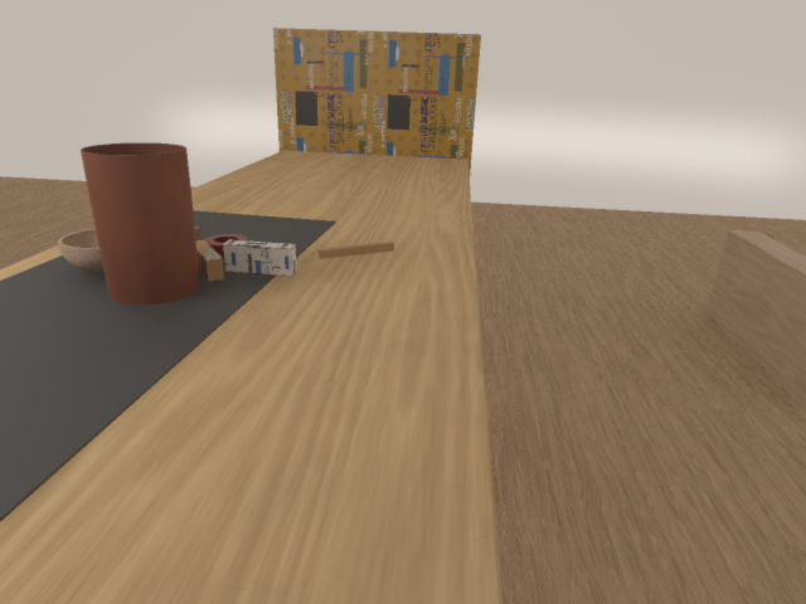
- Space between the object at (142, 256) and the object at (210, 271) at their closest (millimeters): 10
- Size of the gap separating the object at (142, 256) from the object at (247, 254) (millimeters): 42
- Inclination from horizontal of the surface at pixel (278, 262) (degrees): 90
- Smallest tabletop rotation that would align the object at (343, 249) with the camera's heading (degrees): 63
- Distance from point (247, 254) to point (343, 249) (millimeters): 139
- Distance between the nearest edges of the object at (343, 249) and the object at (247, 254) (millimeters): 63
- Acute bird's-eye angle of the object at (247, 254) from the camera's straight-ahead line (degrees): 84
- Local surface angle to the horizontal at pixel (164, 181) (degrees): 90
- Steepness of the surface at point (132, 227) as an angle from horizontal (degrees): 89
